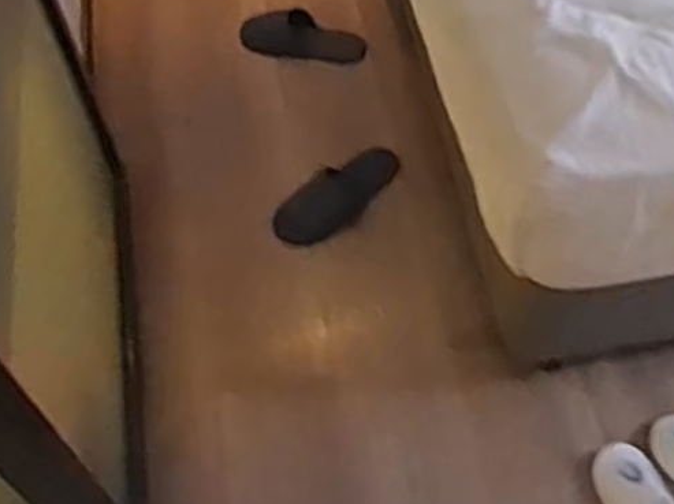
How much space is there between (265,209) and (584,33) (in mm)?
754

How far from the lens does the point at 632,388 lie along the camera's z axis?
158.0 cm

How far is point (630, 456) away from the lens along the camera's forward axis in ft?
4.811

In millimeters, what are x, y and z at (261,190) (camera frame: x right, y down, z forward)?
(-139, -114, 1768)

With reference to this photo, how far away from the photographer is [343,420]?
153.6 centimetres

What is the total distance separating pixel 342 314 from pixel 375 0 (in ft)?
2.492

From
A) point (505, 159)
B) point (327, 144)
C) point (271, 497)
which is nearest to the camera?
point (505, 159)

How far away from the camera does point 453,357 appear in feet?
5.276

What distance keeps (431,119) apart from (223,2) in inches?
21.35

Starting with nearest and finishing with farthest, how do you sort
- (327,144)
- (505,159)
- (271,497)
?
(505,159) → (271,497) → (327,144)

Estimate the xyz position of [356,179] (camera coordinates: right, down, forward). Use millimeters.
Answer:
(35, -137, 1795)

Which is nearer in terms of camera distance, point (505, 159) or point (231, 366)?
point (505, 159)

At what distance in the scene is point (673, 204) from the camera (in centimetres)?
115.3

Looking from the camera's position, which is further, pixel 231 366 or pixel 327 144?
pixel 327 144

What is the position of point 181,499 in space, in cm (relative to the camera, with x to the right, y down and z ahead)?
(-23.4, 36.9, 146.6)

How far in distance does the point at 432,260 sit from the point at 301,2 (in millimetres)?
686

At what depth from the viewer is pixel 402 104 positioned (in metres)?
1.878

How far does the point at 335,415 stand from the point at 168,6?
0.990 meters

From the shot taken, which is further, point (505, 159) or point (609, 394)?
point (609, 394)

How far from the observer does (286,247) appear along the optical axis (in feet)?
5.563

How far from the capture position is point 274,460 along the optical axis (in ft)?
4.945

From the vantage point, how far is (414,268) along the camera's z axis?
1703mm

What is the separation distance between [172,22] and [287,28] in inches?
9.90
